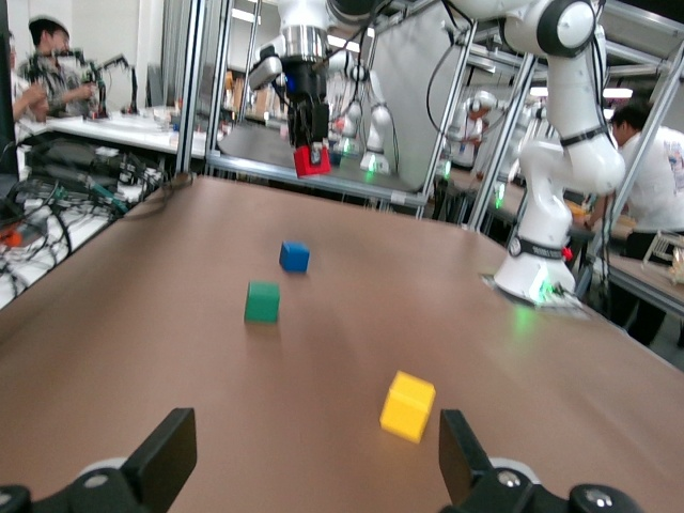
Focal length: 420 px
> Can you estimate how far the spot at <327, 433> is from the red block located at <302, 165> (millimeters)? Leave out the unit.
433
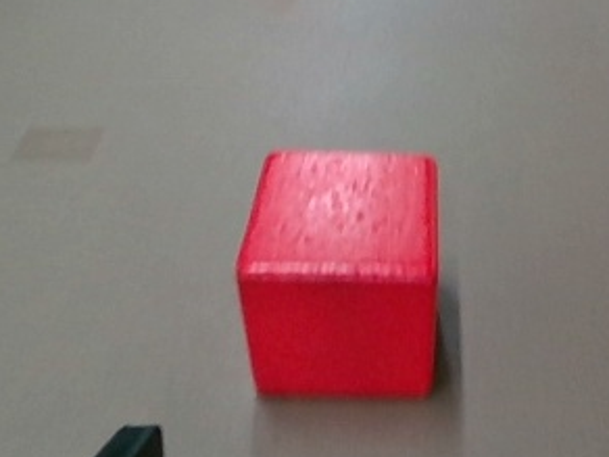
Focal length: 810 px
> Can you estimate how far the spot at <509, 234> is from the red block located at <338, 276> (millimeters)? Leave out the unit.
97
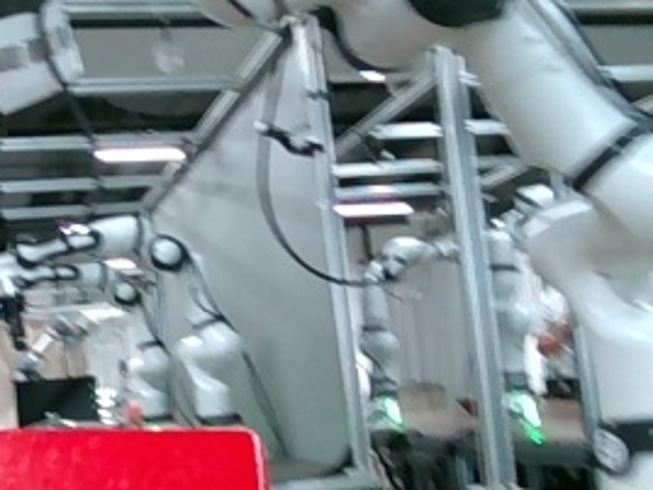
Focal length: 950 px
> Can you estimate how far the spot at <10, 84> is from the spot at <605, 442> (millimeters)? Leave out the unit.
687
